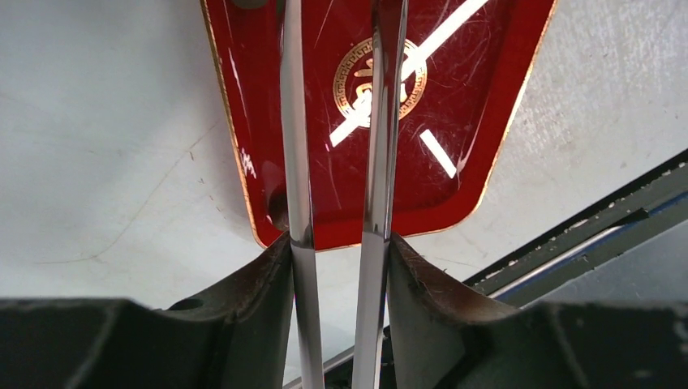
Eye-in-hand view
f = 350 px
Left or right: which lateral move takes the gripper away from the red tray at pixel column 464, row 84? Answer in JSON.
Answer:
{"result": "left"}
Would the gripper's fingertips be short of the red tray at pixel column 464, row 84 after a 5 cm push forward? Answer in JSON.
Answer:
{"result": true}
If you use the gold emblem at pixel column 357, row 60 as a reference, is the red tray at pixel column 464, row 84 on the left or the right in the photo? Answer in JSON.
Answer:
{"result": "right"}
